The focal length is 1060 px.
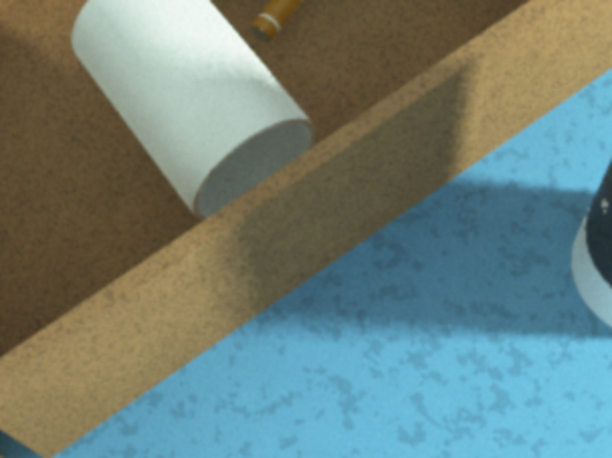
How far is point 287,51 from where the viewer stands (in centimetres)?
60.4

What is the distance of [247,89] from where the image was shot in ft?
1.57

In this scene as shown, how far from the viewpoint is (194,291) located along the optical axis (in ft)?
1.54

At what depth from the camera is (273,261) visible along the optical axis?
1.646ft

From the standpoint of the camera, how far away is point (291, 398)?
1.744ft

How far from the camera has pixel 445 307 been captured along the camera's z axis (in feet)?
1.79

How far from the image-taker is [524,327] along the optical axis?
53.9 centimetres

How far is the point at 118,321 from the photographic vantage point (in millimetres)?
444
